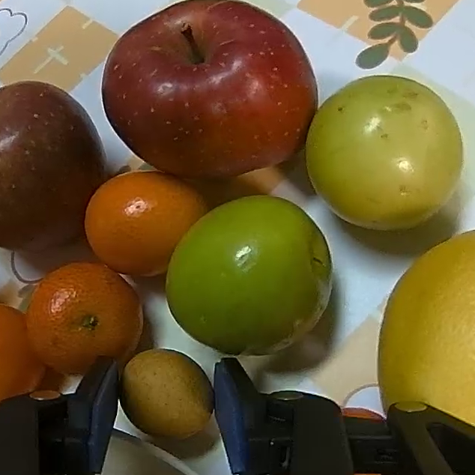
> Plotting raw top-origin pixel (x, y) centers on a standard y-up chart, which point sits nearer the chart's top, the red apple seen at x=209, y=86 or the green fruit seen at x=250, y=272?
the green fruit
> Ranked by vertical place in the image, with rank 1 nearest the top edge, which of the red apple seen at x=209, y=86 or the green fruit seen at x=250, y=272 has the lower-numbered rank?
the red apple
